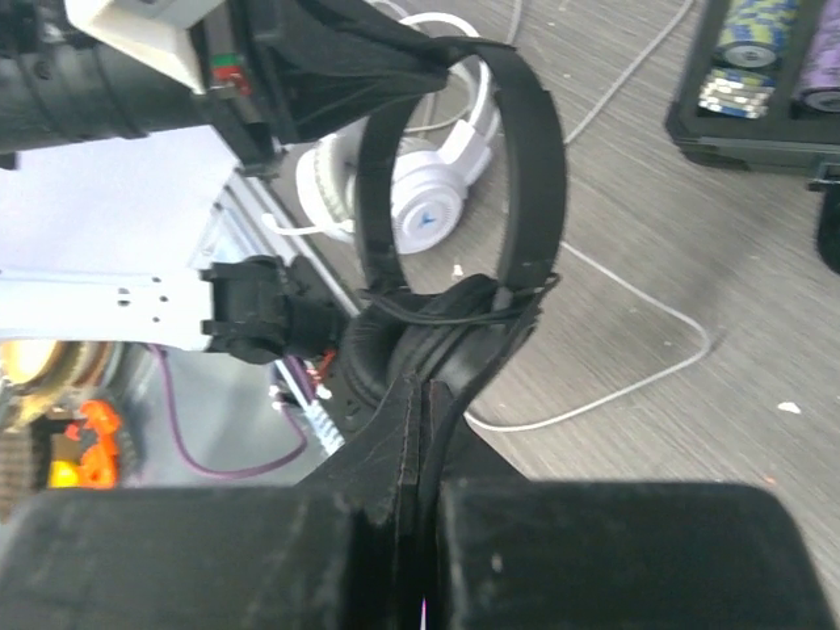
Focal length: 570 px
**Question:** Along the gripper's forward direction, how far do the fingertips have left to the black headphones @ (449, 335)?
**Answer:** 6.2 centimeters

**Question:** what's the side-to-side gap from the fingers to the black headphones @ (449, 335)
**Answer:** right: 1.0 centimeters

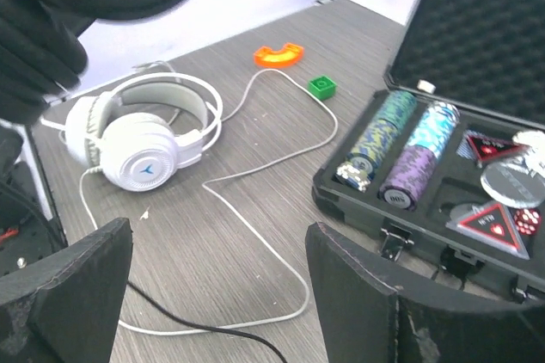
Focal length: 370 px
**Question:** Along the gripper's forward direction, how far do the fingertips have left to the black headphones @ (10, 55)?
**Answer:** 2.4 centimeters

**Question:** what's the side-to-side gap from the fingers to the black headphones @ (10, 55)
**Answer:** left: 6.5 centimeters

